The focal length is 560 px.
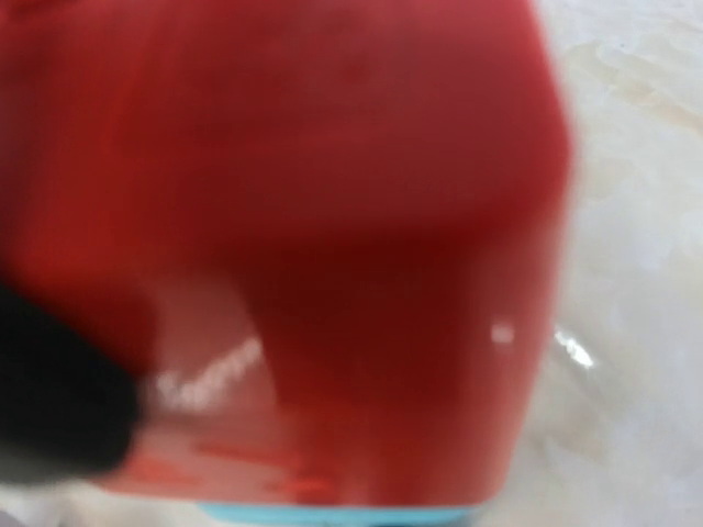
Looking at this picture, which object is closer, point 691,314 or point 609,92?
point 691,314

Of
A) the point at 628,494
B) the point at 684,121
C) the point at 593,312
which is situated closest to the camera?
the point at 628,494

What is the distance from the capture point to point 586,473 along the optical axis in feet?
0.335

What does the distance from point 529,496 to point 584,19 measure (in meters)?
0.167

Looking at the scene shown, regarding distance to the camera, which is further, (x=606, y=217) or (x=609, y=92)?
(x=609, y=92)

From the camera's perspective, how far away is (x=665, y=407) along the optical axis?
0.352 feet

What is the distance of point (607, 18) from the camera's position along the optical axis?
18.5cm

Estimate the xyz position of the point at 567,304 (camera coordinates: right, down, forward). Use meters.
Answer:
(0.051, 0.009, 0.124)

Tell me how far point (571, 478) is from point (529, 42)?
141mm

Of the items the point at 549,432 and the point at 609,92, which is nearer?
the point at 549,432

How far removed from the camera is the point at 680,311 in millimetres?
119

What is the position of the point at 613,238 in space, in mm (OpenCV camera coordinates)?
(67, -6, 132)

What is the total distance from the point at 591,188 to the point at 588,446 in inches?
2.75

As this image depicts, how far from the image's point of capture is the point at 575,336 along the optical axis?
119 millimetres

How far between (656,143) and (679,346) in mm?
66

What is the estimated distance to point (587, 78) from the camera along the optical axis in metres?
0.167

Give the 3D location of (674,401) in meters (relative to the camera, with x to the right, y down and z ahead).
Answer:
(0.070, 0.029, 0.108)

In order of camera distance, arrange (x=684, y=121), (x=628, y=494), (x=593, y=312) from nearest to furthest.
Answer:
(x=628, y=494), (x=593, y=312), (x=684, y=121)

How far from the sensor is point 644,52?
0.173 meters

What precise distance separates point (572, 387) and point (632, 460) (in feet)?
0.064

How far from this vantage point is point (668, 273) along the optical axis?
0.125 meters

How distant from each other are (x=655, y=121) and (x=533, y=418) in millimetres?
103

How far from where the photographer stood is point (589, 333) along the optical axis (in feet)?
0.391
